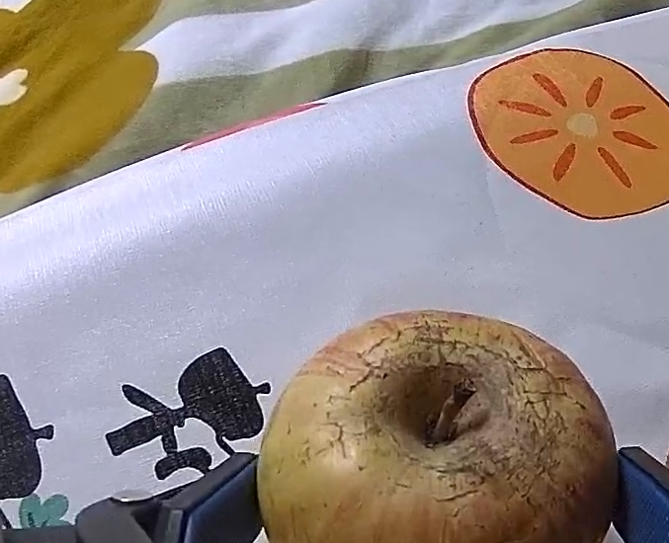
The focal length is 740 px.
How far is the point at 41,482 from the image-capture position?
0.18 m

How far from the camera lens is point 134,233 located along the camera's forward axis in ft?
0.74

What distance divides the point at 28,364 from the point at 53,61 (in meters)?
0.40

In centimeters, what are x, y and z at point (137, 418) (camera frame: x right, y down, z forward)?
(-5.4, 3.9, 19.4)

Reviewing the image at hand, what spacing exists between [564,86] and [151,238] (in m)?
0.16

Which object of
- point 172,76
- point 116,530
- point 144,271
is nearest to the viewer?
point 116,530

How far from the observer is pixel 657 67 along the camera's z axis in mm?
271

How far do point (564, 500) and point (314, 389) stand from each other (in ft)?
0.16

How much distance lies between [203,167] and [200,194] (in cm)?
1.3

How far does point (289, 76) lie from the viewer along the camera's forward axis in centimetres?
51.1

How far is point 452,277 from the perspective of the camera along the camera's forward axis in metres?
0.22

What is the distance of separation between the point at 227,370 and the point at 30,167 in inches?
13.15

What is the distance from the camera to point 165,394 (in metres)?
0.20

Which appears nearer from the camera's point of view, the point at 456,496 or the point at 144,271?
the point at 456,496

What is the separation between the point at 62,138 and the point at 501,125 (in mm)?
335

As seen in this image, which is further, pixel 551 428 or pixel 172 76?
pixel 172 76

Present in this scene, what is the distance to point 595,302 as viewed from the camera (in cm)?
21.1

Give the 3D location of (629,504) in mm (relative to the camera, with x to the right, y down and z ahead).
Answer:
(52, 42, 119)

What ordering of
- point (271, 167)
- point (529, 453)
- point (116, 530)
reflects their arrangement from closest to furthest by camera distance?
point (116, 530)
point (529, 453)
point (271, 167)

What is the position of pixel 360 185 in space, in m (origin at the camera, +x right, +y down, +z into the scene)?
(0.008, -0.028, 0.236)

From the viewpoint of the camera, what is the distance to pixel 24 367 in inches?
7.92

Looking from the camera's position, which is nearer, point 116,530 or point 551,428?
point 116,530

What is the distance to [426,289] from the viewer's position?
0.21 metres
